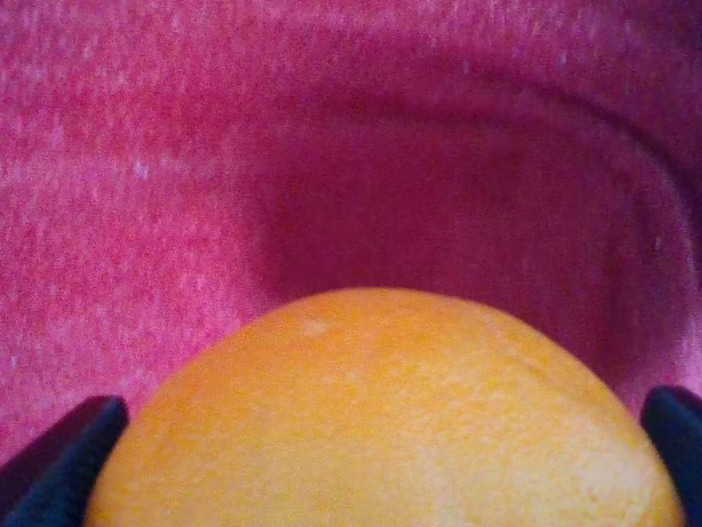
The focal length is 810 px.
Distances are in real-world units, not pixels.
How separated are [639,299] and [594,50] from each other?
5.1cm

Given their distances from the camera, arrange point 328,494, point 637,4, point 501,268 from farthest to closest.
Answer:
point 501,268 → point 637,4 → point 328,494

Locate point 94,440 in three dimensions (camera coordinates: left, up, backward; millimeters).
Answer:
(31, -21, -100)

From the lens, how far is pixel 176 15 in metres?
0.144

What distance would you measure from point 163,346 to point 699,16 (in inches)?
4.75

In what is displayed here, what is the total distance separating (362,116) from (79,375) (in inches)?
3.29

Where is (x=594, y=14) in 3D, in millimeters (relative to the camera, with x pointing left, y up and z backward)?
(-42, 43, -141)

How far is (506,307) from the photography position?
0.164 meters

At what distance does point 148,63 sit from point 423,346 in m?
0.085

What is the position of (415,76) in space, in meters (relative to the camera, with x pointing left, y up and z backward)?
(-0.012, 0.034, -0.145)

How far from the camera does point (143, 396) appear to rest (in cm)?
17.7

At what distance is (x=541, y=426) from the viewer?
0.284 ft

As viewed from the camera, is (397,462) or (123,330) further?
(123,330)

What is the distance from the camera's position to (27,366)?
17.6 centimetres

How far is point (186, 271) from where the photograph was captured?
0.165 meters

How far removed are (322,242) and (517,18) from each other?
5.5 cm

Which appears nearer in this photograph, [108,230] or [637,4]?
[637,4]

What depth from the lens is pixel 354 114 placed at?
149 mm

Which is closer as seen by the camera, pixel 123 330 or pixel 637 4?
pixel 637 4

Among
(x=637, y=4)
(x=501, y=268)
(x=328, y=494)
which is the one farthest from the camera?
(x=501, y=268)

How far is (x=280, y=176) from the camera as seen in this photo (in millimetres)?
155

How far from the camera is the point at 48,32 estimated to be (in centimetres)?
14.6

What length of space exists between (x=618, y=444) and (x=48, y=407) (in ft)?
0.430
